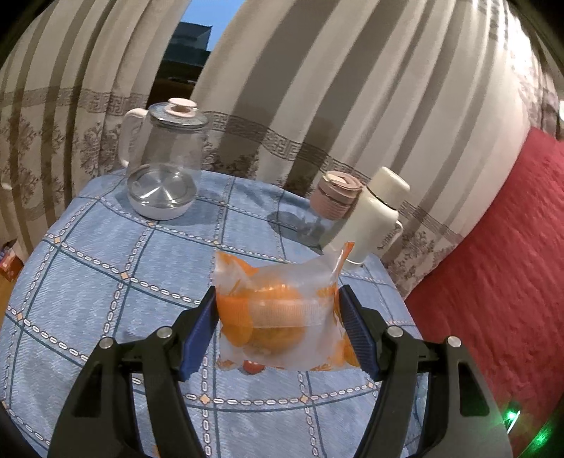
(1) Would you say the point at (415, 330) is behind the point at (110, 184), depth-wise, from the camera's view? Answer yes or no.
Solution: yes
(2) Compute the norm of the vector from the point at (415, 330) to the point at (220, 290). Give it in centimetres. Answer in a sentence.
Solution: Between the point at (415, 330) and the point at (220, 290), the distance is 53.8 cm.
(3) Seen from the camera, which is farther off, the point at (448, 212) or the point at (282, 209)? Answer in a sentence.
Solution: Between the point at (448, 212) and the point at (282, 209), the one lying at greater depth is the point at (448, 212).
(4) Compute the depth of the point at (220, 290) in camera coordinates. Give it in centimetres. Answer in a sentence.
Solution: The z-distance from the camera to the point at (220, 290) is 9.9 cm.
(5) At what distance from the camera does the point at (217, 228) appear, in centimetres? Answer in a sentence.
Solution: The photo places the point at (217, 228) at a depth of 40.9 cm.
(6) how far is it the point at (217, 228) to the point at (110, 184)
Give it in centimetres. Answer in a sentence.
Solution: The distance separating the point at (217, 228) and the point at (110, 184) is roughly 25.7 cm.
